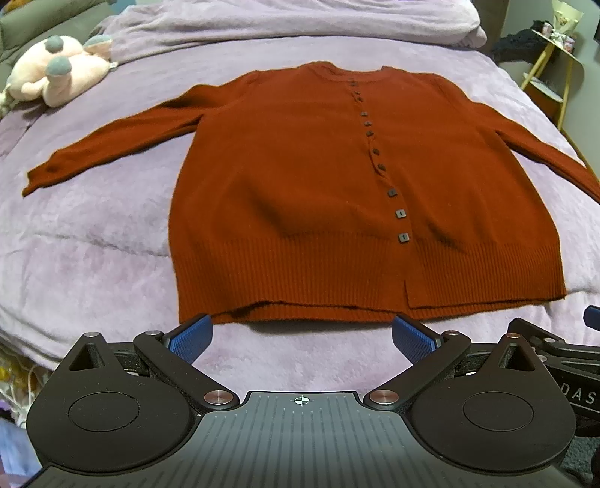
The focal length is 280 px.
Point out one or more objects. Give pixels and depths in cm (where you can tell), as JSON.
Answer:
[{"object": "purple bedspread", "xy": [93, 270], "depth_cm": 26.1}, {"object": "rust-red buttoned cardigan", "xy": [300, 179], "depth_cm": 29.4}, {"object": "pink plush toy", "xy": [56, 79]}]

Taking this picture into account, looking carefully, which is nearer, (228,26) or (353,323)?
(353,323)

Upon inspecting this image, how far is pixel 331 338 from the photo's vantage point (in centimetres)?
23.1

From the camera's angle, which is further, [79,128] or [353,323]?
[79,128]

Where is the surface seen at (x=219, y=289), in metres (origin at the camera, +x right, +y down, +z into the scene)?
(-0.070, 0.035, 0.235)

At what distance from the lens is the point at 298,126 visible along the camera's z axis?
355 mm

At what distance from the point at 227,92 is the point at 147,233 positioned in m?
0.304

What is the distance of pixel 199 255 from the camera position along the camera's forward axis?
0.250 m

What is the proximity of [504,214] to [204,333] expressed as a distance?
34.1 cm

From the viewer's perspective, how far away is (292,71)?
0.464 m

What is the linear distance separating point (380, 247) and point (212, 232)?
159 mm

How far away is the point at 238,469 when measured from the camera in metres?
0.040

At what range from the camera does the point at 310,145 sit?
1.087 feet

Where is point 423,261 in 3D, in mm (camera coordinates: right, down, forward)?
(118, 12, 252)

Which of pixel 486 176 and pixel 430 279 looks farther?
pixel 486 176

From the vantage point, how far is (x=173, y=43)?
2.166 ft

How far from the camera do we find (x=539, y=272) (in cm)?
23.3

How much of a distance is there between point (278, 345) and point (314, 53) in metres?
0.653
